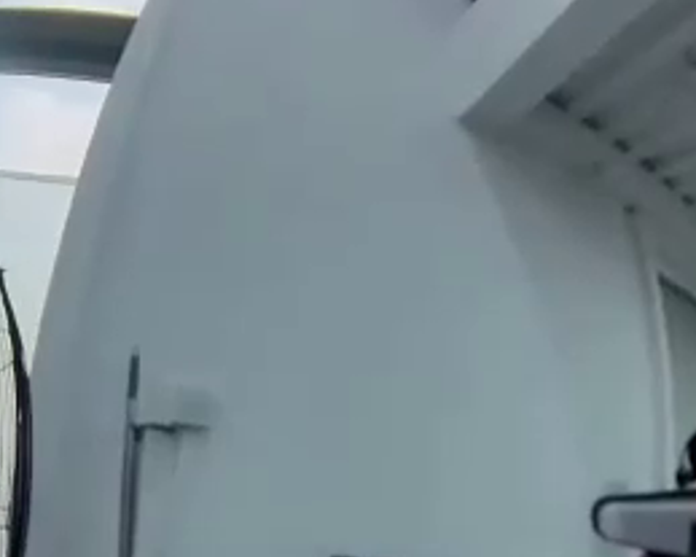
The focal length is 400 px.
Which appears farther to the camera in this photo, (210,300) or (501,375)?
(501,375)

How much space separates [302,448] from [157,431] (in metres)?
0.339

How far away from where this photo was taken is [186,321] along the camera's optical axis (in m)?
0.870

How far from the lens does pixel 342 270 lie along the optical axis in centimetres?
109.8

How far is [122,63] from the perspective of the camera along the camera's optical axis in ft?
3.432

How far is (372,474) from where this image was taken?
0.937m

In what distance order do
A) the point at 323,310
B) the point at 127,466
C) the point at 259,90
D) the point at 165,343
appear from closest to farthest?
the point at 127,466 < the point at 165,343 < the point at 323,310 < the point at 259,90

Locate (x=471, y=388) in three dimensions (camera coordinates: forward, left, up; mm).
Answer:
(1157, -363, -304)

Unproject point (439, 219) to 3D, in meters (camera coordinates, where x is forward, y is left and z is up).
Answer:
(1.320, -0.285, 0.186)

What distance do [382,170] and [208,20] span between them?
768 mm

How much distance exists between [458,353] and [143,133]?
105.9 centimetres

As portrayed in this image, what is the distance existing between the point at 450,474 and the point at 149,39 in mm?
1557

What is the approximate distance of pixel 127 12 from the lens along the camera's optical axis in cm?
150.7

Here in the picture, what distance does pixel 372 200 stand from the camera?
1.226 meters

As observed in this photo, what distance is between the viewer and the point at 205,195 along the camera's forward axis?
1.004m

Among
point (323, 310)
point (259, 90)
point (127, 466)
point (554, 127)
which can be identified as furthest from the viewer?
point (554, 127)

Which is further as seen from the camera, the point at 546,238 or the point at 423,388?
the point at 546,238

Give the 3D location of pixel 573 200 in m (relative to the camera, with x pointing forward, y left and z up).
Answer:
(1.740, -0.962, 0.350)

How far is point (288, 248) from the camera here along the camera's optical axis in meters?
1.050

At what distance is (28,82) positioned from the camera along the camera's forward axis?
1.267m

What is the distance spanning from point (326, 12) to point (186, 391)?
1.472 metres

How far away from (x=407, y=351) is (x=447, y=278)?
11.02 inches
